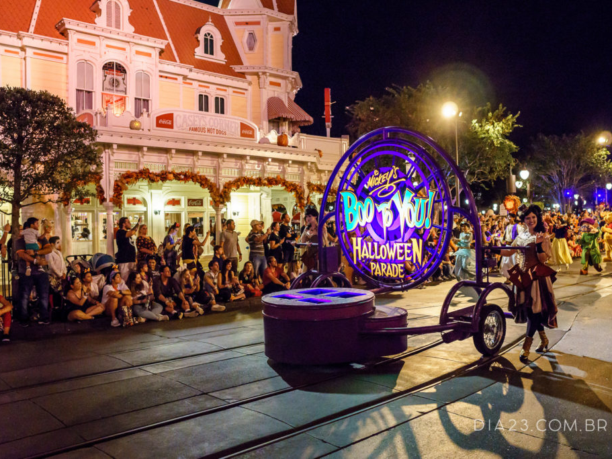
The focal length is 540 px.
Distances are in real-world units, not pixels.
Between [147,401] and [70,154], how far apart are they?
7.58 meters

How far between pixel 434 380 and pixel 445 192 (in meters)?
2.26

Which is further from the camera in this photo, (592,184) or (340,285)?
(592,184)

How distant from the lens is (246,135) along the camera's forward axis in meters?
19.1

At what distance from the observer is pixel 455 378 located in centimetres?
574

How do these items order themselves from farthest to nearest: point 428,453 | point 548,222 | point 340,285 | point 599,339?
point 548,222 → point 340,285 → point 599,339 → point 428,453

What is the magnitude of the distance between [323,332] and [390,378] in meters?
0.89

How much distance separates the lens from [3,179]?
10867mm

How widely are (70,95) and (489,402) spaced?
18.0 meters

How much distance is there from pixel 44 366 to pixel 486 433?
5190 millimetres

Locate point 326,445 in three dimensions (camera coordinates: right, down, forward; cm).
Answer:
(15, 162, 406)

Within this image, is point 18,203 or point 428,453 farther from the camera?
point 18,203

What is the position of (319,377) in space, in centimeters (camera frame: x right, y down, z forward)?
(15, 161, 589)

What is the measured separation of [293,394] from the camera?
5329 millimetres

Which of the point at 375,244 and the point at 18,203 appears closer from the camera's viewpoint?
the point at 375,244

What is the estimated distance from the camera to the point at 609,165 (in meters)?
49.5

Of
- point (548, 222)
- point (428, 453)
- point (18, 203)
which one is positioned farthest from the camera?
point (548, 222)

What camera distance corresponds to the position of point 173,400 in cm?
520

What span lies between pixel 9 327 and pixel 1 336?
0.32 m

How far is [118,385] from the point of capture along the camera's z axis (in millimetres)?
5765

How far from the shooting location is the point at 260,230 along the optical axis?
1273cm

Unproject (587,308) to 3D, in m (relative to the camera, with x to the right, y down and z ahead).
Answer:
(5.09, 1.43, 9.68)

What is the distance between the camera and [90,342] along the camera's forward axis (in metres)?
8.08
